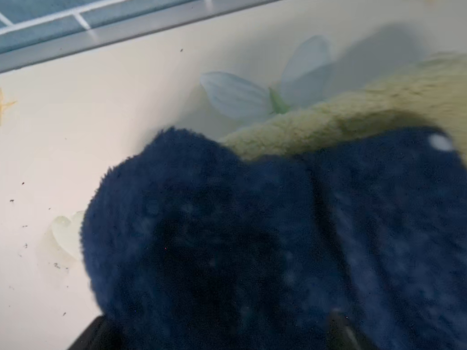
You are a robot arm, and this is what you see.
Q: My fingers vs the yellow-green fleece located at 383,101: how far apart, left to right, in centimeters? Answer in a sentence.
A: The off-center distance of the yellow-green fleece located at 383,101 from the gripper centerline is 10 cm to the right.
Q: Along the tool's up/down axis, how far is the yellow-green fleece located at 383,101 from the gripper's pointing line, in centimeters? Answer in a sentence.
A: In the tool frame, the up-or-down offset from the tool line to the yellow-green fleece located at 383,101 is 3 cm up.
Q: Along the line the hand is pointing, how far ahead of the fingertips does the yellow-green fleece located at 383,101 lie, in centimeters? Answer in a sentence.
A: The gripper's remaining advance to be level with the yellow-green fleece located at 383,101 is 11 cm.
